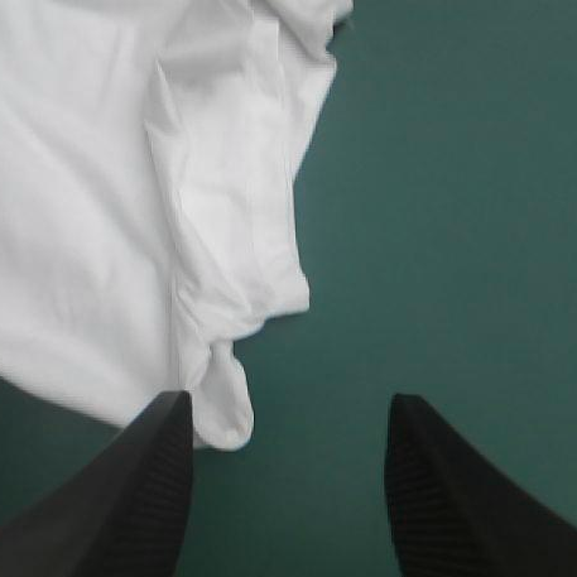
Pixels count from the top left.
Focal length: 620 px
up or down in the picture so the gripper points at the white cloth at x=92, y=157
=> Camera frame says up.
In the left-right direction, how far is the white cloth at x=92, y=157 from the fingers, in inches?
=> 4.1 in left, roughly.
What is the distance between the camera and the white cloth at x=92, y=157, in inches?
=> 13.2 in.
